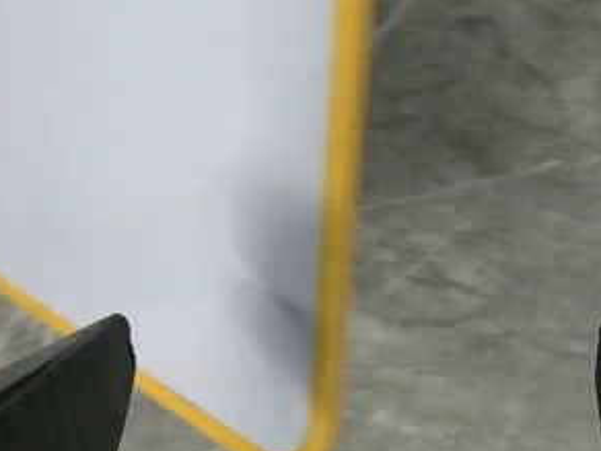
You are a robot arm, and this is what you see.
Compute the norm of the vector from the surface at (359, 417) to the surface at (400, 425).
About 0.7 inches, straight-line.

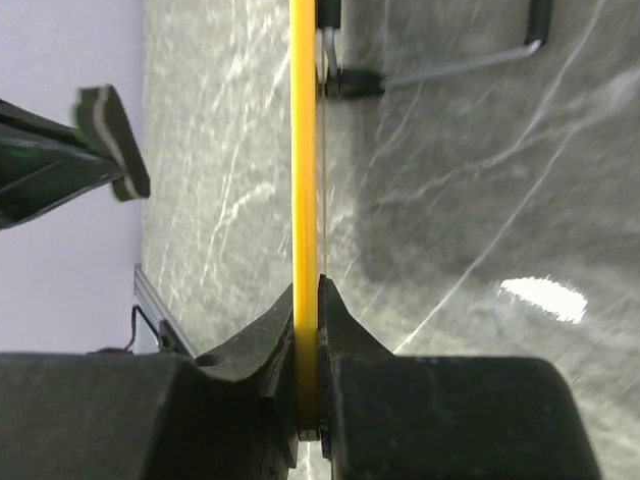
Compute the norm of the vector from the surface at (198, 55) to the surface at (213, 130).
About 4.2 inches, straight-line.

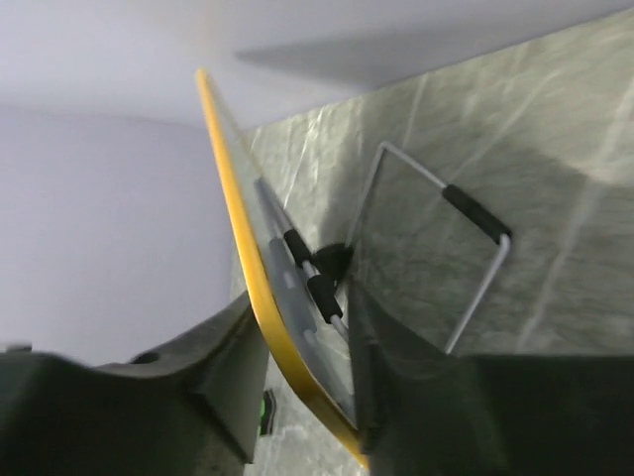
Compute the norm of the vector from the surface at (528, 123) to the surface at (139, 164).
About 30.5 inches, straight-line.

